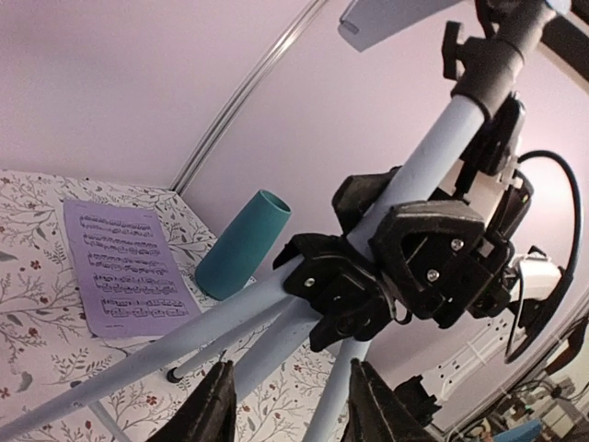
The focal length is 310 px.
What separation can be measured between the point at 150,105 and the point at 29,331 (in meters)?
0.521

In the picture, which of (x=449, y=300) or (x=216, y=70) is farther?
(x=216, y=70)

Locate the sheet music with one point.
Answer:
(129,267)

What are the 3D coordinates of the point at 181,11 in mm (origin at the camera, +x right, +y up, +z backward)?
(-214, 400, -497)

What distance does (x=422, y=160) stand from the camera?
0.130m

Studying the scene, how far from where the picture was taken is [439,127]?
12.8 cm

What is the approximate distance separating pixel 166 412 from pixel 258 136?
2.237ft

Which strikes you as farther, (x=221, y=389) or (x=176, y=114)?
(x=176, y=114)

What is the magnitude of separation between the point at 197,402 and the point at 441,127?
0.459ft

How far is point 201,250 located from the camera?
68.9 centimetres

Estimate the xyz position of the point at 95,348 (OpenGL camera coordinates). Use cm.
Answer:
(-23.7, -15.8, -30.5)

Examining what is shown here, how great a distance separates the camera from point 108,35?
0.417 m

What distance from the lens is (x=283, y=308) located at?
6.11 inches

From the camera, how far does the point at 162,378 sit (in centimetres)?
34.2

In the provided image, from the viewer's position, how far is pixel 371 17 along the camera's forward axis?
20.4 cm

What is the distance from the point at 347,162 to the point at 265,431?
0.588 metres

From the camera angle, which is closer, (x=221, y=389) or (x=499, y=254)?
(x=221, y=389)

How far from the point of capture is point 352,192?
133 mm
